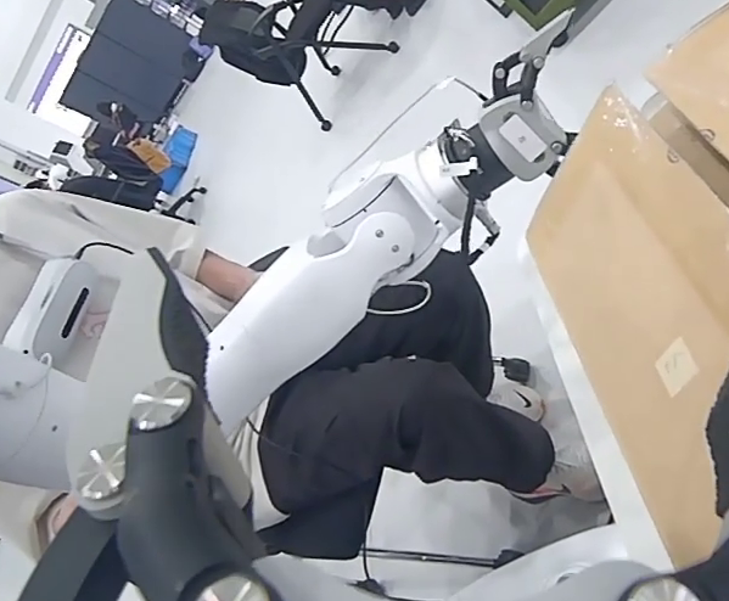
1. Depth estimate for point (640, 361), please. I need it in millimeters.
about 267 millimetres
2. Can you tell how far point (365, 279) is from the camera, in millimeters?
about 511 millimetres
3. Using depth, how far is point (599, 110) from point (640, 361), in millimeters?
about 151 millimetres
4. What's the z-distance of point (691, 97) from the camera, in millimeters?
about 258 millimetres
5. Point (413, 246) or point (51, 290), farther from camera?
point (51, 290)
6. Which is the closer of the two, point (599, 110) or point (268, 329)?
point (599, 110)
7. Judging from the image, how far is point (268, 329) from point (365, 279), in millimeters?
about 92 millimetres
